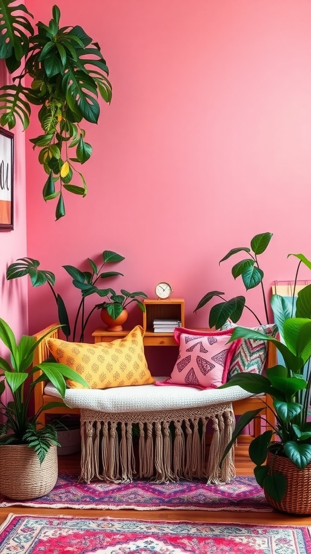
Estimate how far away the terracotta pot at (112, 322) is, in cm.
398.8
